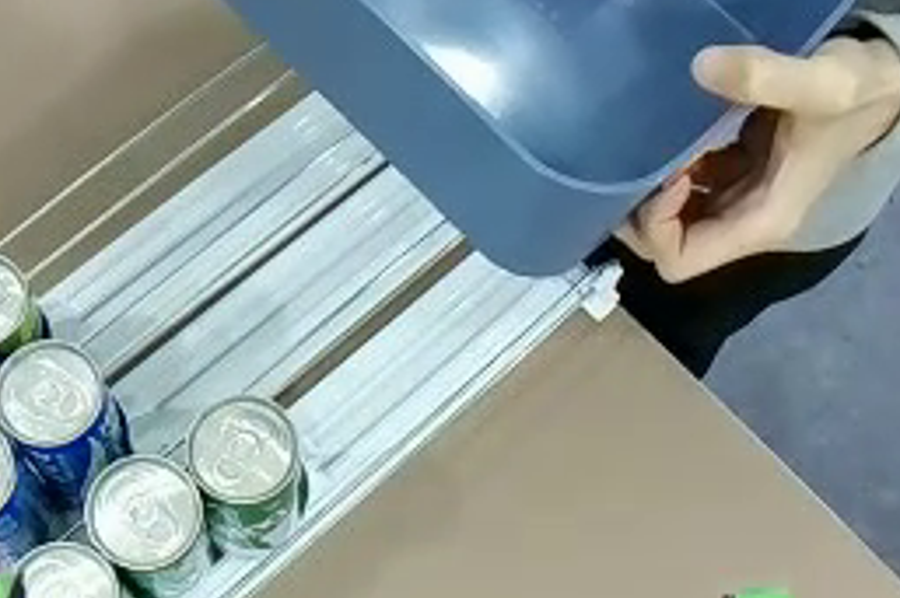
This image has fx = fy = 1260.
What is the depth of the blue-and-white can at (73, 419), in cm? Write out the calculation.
Real size: about 4.8 cm
Edge pixels: (23, 450), (113, 396)
Size in pixels = sqrt((113 - 23)^2 + (450 - 396)^2) = 105 px
Depth = focal length * real size / size in pixels = 1260 * 4.8 / 105 = 57.6 cm
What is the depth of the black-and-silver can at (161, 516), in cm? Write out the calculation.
Real size: about 4.7 cm
Edge pixels: (113, 557), (193, 489)
Size in pixels = sqrt((193 - 113)^2 + (557 - 489)^2) = 105 px
Depth = focal length * real size / size in pixels = 1260 * 4.7 / 105 = 56.4 cm
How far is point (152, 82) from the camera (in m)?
0.801
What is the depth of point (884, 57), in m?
0.481
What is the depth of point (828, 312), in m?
1.735
